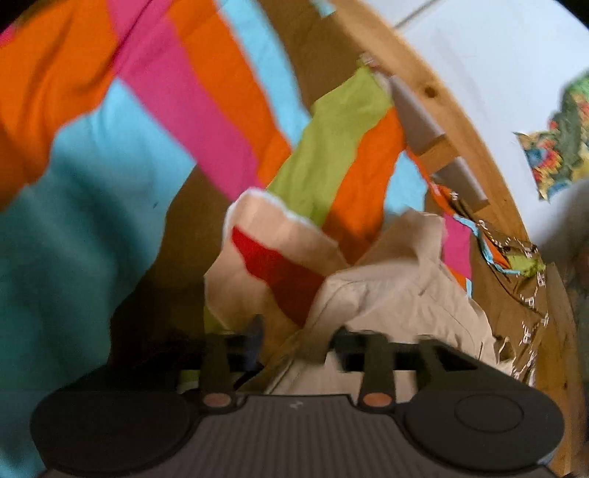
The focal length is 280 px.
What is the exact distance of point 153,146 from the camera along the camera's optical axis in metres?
0.097

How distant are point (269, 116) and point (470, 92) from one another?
444mm

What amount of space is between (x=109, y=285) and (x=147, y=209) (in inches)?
1.34

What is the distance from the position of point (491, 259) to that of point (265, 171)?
517 millimetres

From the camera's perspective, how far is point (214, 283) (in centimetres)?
15.1

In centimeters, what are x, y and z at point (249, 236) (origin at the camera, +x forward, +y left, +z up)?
(18.0, 3.3, 1.2)

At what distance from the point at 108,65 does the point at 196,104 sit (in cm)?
5.1

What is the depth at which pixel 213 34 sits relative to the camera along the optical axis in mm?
106

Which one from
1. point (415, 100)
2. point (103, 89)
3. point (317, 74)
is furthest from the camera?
point (415, 100)

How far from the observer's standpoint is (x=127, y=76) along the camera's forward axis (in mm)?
78

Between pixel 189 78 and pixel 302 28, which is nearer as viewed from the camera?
pixel 189 78

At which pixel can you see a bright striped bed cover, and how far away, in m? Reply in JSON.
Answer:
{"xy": [110, 166], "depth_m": 0.080}

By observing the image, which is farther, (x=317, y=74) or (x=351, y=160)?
(x=351, y=160)

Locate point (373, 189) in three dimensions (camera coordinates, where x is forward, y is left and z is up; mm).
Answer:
(309, -87, 79)

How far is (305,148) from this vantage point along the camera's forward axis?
214 millimetres

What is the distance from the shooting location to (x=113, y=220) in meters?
0.081

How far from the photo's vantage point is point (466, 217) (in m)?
0.478

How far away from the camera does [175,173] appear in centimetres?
10.9

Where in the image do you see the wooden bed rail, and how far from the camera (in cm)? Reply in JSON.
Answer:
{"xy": [442, 96], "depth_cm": 33.3}
